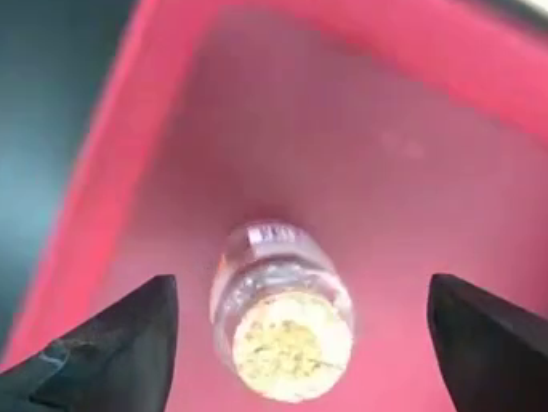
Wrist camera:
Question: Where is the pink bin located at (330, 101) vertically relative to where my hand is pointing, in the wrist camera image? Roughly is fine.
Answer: up 0.03 m

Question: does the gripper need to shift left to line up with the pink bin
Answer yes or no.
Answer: no

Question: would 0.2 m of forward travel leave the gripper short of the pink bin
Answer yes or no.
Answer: no

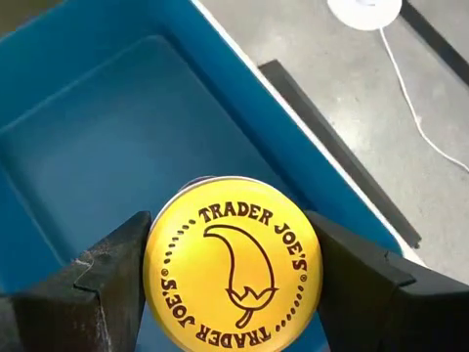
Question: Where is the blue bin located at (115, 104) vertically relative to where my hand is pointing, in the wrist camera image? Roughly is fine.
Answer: up 0.02 m

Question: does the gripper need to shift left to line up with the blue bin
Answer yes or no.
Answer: yes

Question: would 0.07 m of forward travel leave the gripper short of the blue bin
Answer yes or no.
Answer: yes

